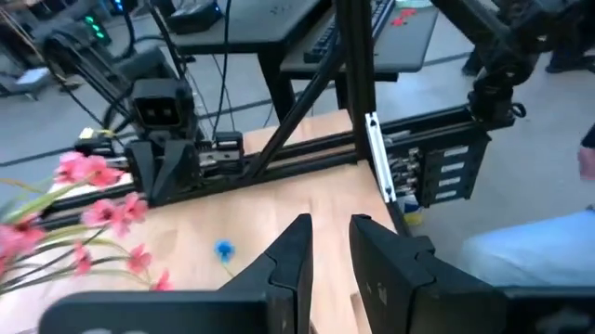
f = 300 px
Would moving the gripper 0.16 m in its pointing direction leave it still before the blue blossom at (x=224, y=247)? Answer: Yep.
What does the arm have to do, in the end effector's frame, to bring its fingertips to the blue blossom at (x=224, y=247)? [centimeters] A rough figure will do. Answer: Left 14 cm / down 24 cm / forward 33 cm.
